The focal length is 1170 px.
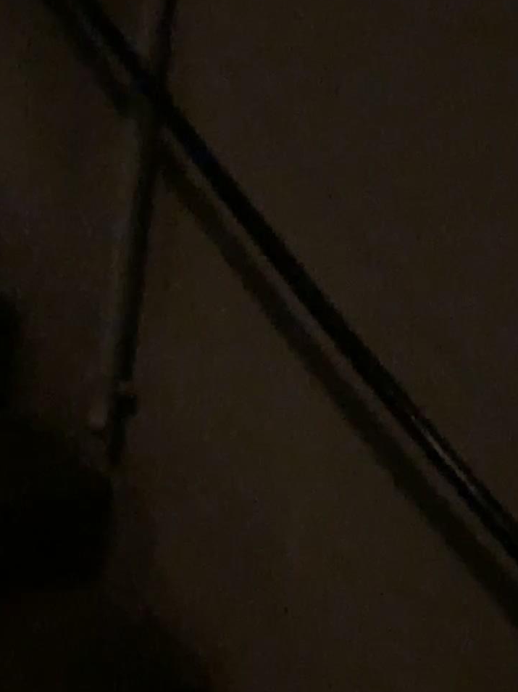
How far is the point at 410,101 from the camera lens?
1.30m

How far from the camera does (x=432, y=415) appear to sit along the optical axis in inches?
51.2

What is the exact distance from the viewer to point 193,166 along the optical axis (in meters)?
1.61

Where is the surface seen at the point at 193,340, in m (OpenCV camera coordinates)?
(-0.09, -0.01, 1.64)

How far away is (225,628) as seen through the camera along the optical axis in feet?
5.30

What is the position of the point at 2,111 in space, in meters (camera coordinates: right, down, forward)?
(-0.43, -0.39, 1.98)

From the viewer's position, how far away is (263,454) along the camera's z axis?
1535 millimetres

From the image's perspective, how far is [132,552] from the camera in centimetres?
179

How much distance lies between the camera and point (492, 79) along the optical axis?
4.00 feet

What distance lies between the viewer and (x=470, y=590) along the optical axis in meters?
1.28

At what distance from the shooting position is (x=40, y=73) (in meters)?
1.88
